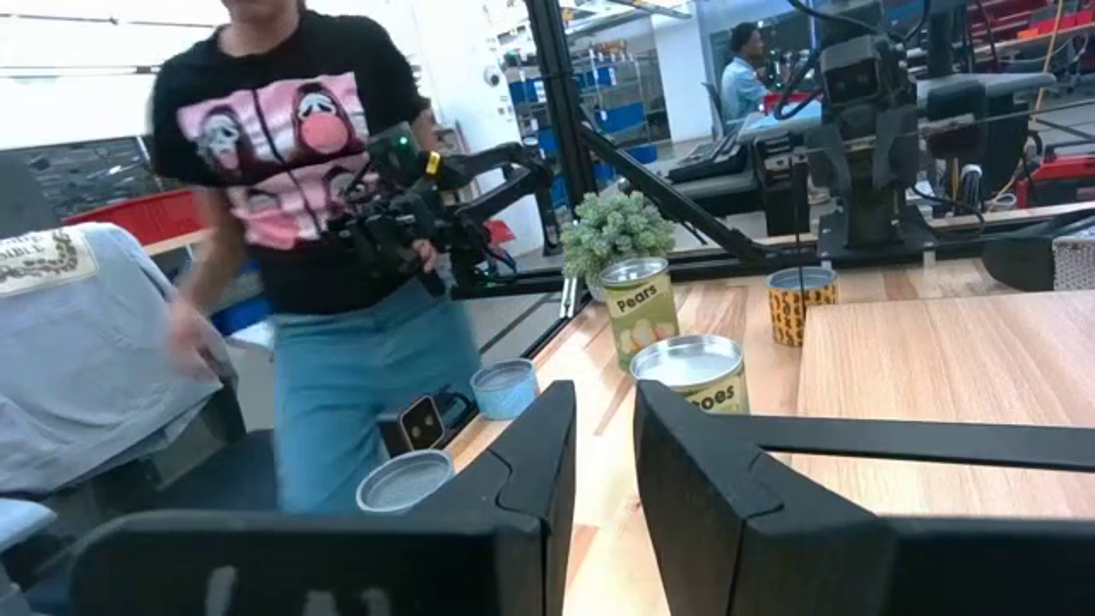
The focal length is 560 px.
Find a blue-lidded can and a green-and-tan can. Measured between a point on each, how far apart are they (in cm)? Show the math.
Blue-lidded can: at (503, 384), depth ≈ 53.1 cm
Green-and-tan can: at (637, 283), depth ≈ 52.7 cm
Gap across the image ≈ 15.9 cm
Depth gap = 53.1 − 52.7 = 0.4 cm
Distance = √(gap across the image² + depth gap²) = √(15.9² + 0.4²) = 15.9 cm
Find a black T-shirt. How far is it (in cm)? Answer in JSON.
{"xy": [267, 118], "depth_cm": 69.9}
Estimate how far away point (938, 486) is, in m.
0.26
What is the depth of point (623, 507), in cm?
36.6
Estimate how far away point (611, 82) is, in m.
4.20
